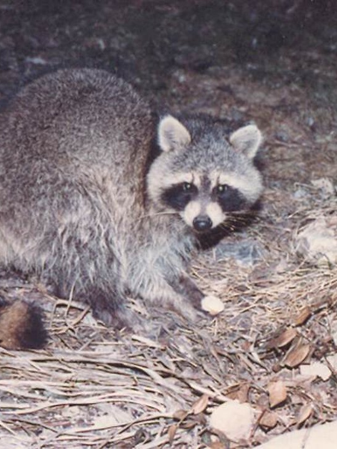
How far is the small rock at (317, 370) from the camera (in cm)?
288.3
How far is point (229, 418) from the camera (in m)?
2.570
